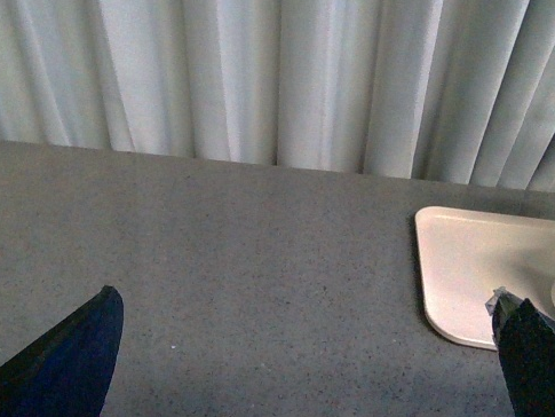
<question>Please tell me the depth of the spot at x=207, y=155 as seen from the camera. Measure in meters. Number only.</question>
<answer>0.711</answer>
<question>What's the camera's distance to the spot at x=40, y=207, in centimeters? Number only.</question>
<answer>57.7</answer>
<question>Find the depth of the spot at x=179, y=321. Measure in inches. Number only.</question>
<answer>16.4</answer>
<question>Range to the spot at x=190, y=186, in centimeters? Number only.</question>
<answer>64.2</answer>
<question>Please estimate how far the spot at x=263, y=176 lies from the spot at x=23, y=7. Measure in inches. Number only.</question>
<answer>15.6</answer>
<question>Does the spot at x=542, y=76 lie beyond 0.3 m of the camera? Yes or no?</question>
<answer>yes</answer>
